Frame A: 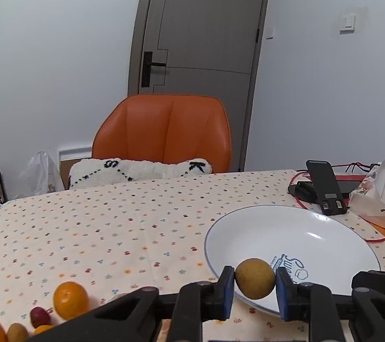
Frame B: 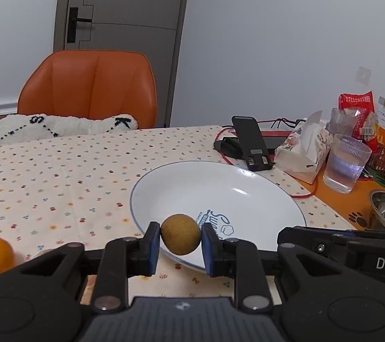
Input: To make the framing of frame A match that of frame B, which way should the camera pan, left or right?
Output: Right.
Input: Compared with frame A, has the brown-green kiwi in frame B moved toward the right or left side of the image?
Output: Left.
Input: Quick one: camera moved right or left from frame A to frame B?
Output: Right.
